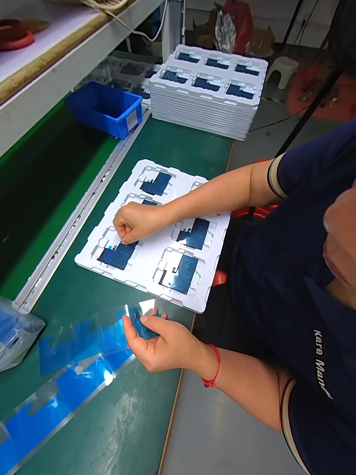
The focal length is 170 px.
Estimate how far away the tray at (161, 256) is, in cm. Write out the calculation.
Endpoints: (75, 256), (205, 307)
True size ≈ 32.8 cm
Size in the image = √((205 - 75)² + (307 - 256)²) = 140 px
Distance from the camera = focal length · true size / size in the image = 170 · 32.8 / 140 = 39.8 cm
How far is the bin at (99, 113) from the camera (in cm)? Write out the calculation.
Endpoints: (71, 93), (140, 122)
True size ≈ 23.3 cm
Size in the image = √((140 - 71)² + (122 - 93)²) = 75 px
Distance from the camera = focal length · true size / size in the image = 170 · 23.3 / 75 = 52.8 cm
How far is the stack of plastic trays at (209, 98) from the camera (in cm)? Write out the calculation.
Endpoints: (149, 78), (259, 103)
True size ≈ 37.7 cm
Size in the image = √((259 - 149)² + (103 - 78)²) = 113 px
Distance from the camera = focal length · true size / size in the image = 170 · 37.7 / 113 = 56.7 cm
